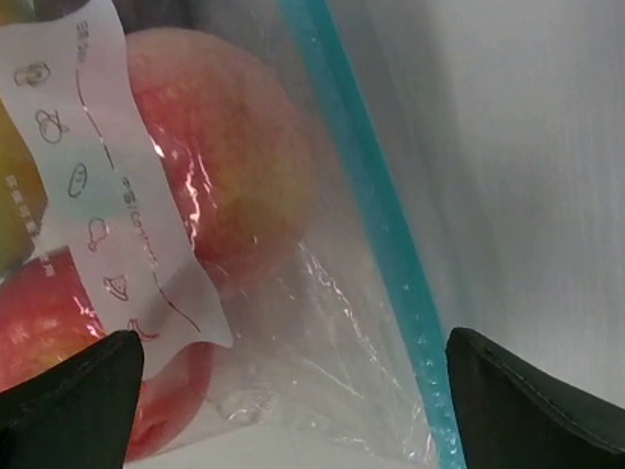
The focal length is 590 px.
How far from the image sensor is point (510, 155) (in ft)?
0.575

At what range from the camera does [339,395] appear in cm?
21.4

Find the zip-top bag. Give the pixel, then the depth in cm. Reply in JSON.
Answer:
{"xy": [296, 345], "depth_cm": 21.6}

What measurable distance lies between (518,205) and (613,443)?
0.352 feet

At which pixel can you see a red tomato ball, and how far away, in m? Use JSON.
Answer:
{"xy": [40, 345], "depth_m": 0.146}

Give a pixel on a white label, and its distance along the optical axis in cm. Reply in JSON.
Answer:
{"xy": [99, 163], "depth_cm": 13.9}

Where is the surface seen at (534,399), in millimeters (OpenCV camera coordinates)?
(36, 27, 97)

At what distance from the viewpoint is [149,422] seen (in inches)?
6.23

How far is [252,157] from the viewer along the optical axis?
0.147m

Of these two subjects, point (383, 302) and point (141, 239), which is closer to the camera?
point (141, 239)

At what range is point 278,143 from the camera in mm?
154

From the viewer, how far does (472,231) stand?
18.4 centimetres

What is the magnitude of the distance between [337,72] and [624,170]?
3.42 inches

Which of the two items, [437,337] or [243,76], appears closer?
[243,76]

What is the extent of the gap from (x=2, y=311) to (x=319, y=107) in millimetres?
111

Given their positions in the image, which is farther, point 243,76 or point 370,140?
point 370,140

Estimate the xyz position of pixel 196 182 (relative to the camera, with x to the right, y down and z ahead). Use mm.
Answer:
(-28, -12, 140)

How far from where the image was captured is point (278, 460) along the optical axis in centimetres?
23.1

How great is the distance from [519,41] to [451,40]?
0.019m

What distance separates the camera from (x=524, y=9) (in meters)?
0.167
